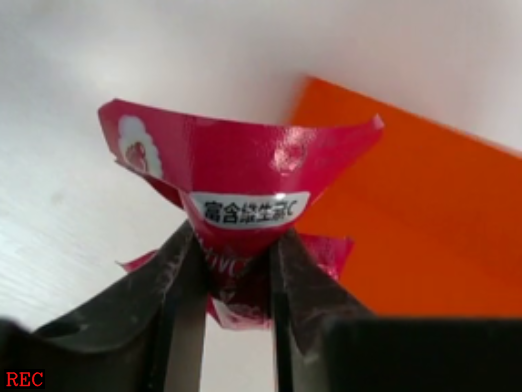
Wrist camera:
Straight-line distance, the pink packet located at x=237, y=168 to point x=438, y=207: 0.162 metres.
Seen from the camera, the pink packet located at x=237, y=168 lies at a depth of 0.110 metres.
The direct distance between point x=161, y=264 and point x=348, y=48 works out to 0.283 metres.
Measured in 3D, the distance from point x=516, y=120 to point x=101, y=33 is 0.398 metres.
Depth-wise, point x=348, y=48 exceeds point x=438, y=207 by 0.106 metres.
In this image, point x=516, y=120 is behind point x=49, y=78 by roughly 0.242 metres.
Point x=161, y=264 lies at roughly 0.105 metres from the camera.
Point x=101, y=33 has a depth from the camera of 0.261 metres.
